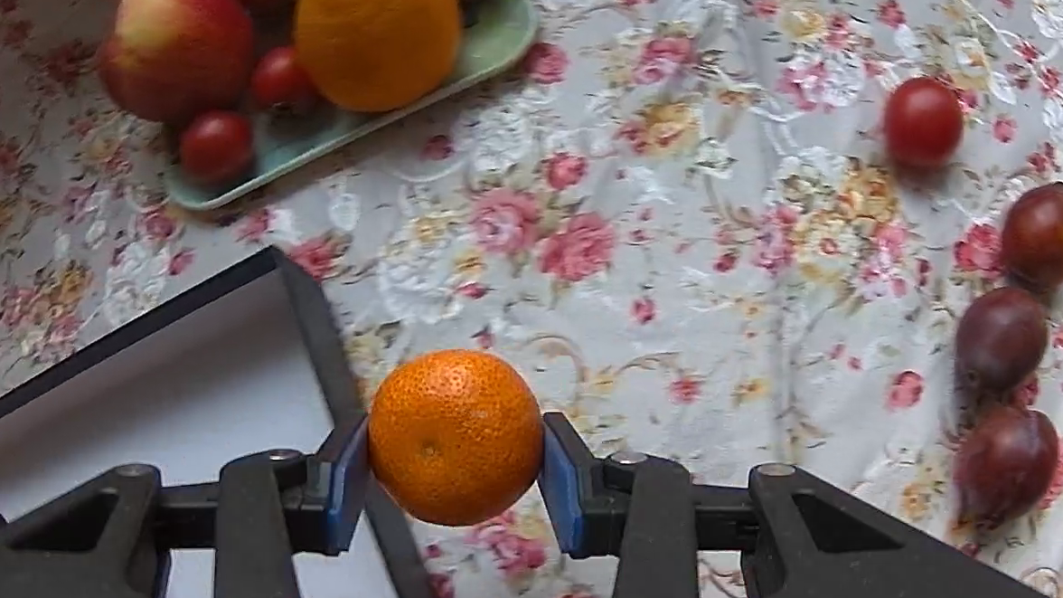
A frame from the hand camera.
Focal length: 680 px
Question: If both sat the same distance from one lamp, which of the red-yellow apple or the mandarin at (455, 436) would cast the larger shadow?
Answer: The red-yellow apple.

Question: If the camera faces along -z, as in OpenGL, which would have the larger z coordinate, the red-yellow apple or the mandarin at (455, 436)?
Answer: The mandarin.

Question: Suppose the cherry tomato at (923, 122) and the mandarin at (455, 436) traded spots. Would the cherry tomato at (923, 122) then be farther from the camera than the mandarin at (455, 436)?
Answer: No.

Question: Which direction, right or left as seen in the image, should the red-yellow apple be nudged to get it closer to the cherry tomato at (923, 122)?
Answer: Right.

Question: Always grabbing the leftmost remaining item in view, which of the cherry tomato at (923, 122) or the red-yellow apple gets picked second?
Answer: The cherry tomato.

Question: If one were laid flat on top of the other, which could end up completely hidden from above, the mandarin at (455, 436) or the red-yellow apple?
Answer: The mandarin.

